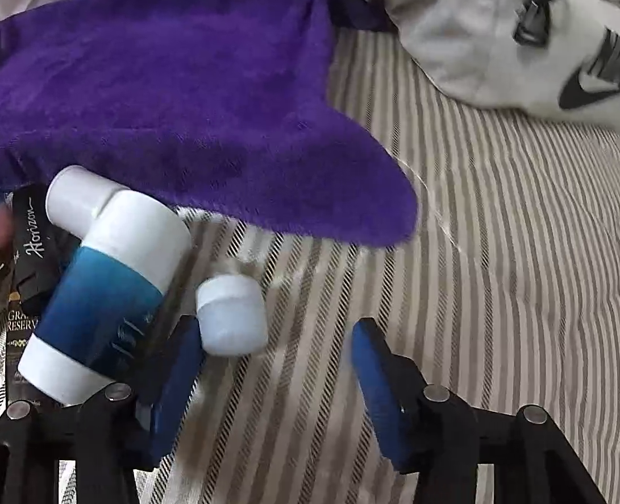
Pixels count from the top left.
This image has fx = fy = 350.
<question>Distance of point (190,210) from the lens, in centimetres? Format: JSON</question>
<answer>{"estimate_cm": 14.7}</answer>
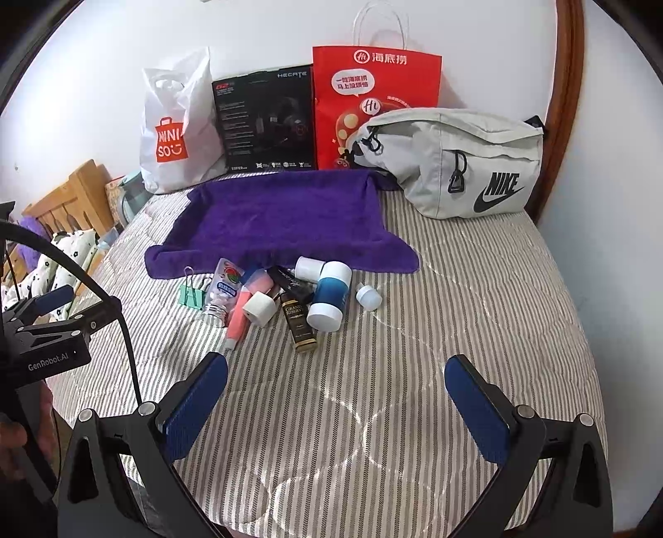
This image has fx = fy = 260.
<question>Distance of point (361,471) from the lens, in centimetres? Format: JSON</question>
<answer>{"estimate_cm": 18.1}</answer>
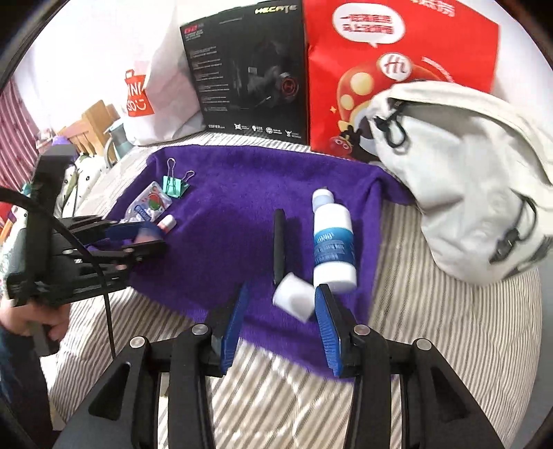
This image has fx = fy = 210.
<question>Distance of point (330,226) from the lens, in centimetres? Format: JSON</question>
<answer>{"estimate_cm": 18.1}</answer>
